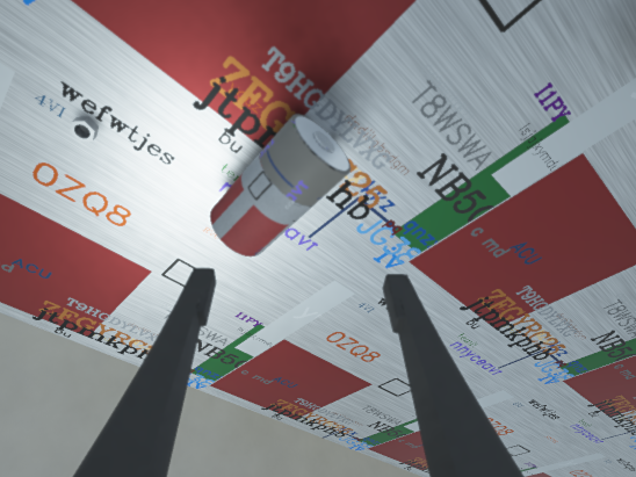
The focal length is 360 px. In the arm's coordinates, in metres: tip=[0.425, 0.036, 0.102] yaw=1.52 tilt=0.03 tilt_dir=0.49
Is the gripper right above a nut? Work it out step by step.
Nut: pixel (81, 134)
Going straight down, the gripper lands at: (298, 217)
Offset right in the picture ≈ -0.098 m
Offset up in the picture ≈ 0.025 m
Picture right, in the arm's axes = (cos(yaw), sin(yaw)) = (cos(1.52), sin(1.52)) = (0.051, 0.999)
Picture up, in the arm's axes = (-sin(yaw), cos(yaw)) = (-0.999, 0.051)
Move = offset right × picture right + offset up × picture up = -0.098 × (0.051, 0.999) + 0.025 × (-0.999, 0.051) = (-0.030, -0.097) m
Goal = tip + move = (0.425, 0.036) + (-0.030, -0.097) = (0.395, -0.061) m
Length of the move = √((-0.030)² + (-0.097)²) = 0.102 m
Lined up (within 0.02 m)? 0.102 ≥ 0.02, so no
